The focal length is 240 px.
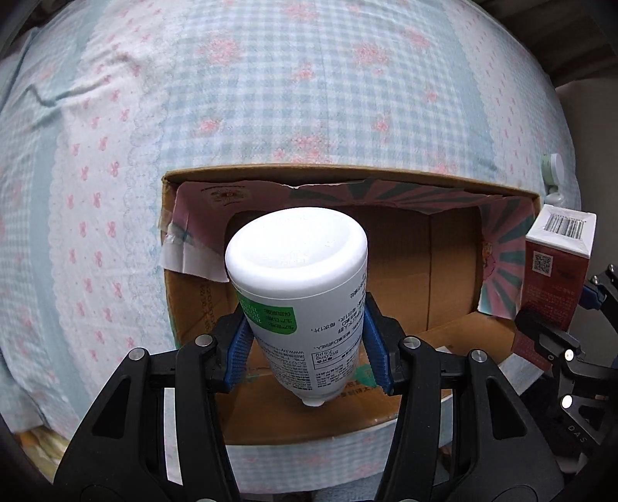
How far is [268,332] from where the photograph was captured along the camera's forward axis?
0.272ft

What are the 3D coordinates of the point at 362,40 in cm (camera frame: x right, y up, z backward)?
(6.2, 22.8, -19.4)

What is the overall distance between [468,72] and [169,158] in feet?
1.33

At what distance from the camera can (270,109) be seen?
186 millimetres

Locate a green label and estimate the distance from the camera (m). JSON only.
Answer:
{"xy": [272, 316], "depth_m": 0.076}

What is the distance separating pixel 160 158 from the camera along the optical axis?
0.561 feet

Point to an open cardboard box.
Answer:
(347, 173)

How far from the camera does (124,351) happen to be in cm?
17.1

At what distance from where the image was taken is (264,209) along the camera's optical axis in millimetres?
181

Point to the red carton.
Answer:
(556, 278)

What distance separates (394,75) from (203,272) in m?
0.27

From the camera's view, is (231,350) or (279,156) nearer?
(231,350)

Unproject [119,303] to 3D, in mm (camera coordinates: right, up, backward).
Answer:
(-182, -61, -170)

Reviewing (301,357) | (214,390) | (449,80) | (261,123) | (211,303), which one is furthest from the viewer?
(449,80)

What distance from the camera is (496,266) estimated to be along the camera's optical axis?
0.706ft

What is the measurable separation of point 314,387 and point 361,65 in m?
0.28

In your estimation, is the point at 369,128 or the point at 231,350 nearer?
the point at 231,350

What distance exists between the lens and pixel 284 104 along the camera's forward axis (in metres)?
0.19

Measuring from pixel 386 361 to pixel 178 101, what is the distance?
0.802 feet

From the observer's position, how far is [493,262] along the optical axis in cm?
22.1
